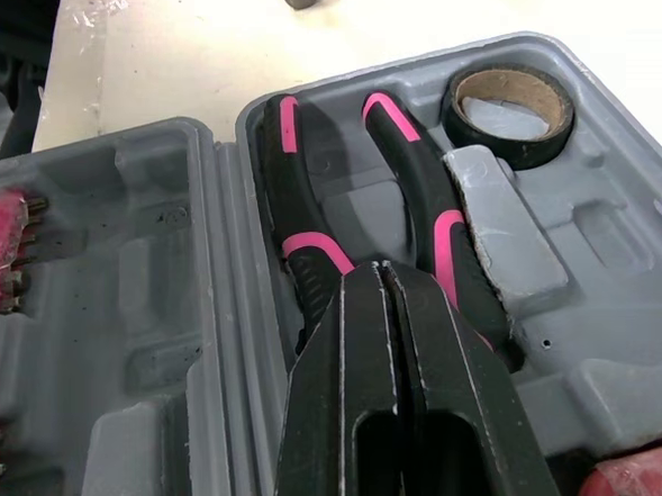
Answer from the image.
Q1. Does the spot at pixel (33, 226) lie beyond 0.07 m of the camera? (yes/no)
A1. yes

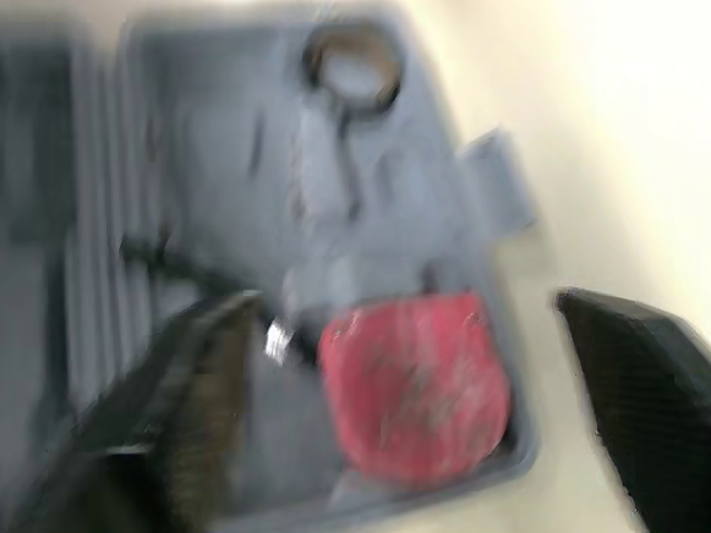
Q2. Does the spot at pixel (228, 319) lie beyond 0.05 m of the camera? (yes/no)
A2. yes

